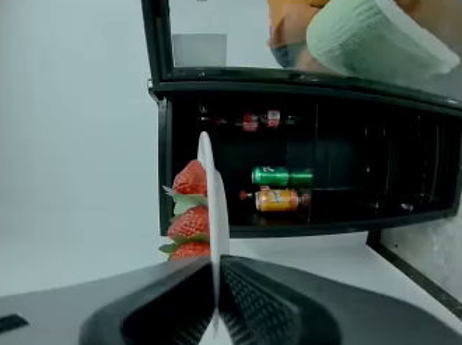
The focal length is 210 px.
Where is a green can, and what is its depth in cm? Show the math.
Position in the image: (263, 173)
Opposite edges: (252, 176), (312, 176)
Apparent size = 312 - 252 = 60 px
Actual size ≈ 20.0 cm
Depth = focal length × actual size / apparent size = 210 × 20.0 / 60 = 70.0 cm
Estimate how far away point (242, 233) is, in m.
0.515
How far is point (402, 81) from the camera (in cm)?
43.9
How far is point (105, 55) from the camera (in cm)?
91.9
